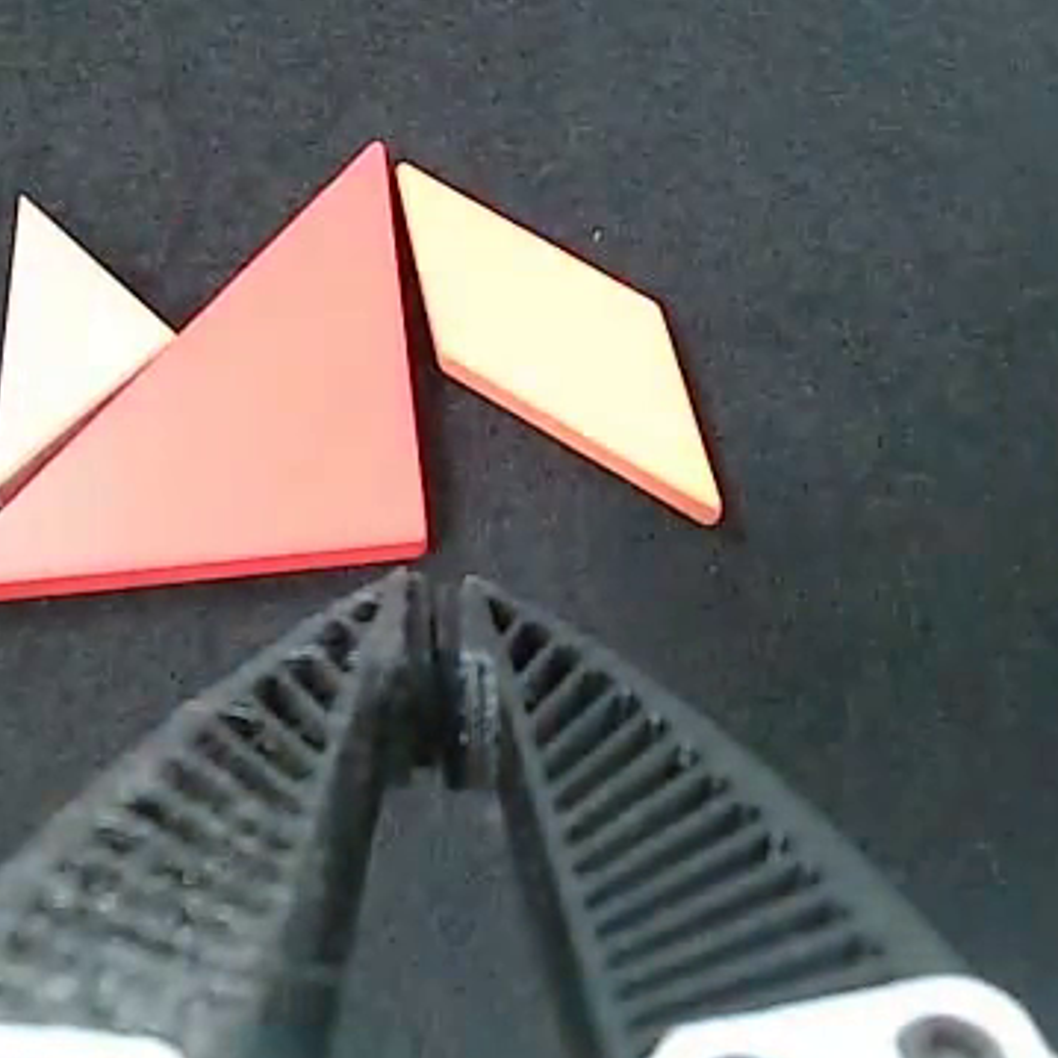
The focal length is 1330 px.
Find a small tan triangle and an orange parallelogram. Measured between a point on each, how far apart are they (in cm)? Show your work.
Small tan triangle: at (60, 325), depth ≈ 20.2 cm
Orange parallelogram: at (564, 358), depth ≈ 20.7 cm
Offset in the image plane ≈ 7.6 cm
Depth offset = 20.7 - 20.2 = 0.5 cm
Straight-line distance = √(offset in the image plane² + depth offset²) = √(7.6² + 0.5²) = 7.6 cm
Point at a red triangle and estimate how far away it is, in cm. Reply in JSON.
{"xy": [234, 431], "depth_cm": 19.8}
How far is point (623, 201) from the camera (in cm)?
22.3
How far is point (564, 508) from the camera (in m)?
0.203
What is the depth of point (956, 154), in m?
0.229
